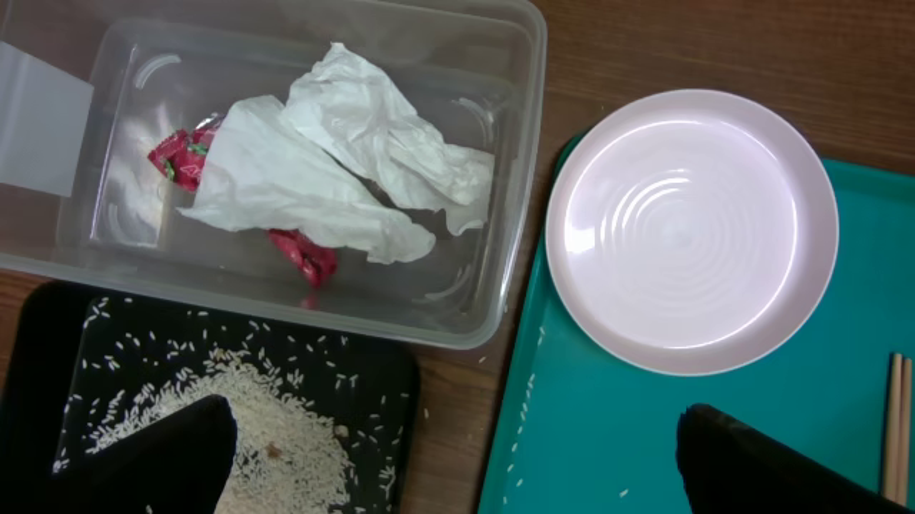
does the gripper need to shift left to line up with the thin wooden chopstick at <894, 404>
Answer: no
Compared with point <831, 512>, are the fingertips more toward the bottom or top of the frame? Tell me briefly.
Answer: The fingertips are closer to the top edge than point <831, 512>.
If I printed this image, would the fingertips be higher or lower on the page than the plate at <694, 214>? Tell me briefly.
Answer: In the image, the fingertips appear lower than the plate at <694, 214>.
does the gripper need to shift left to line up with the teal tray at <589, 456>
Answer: no
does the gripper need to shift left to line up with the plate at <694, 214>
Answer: no
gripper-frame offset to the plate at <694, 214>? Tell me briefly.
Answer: Go 16.4 cm right, 4.2 cm down and 23.2 cm forward.
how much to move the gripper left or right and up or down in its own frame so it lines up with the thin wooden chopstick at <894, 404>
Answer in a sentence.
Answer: It's 29.4 cm right and 15.3 cm down in the gripper's frame.
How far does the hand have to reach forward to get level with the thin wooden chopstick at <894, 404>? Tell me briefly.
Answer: Close to 16.6 cm.
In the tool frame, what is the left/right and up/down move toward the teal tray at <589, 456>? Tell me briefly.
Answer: Go 9.1 cm right and 19.2 cm down.
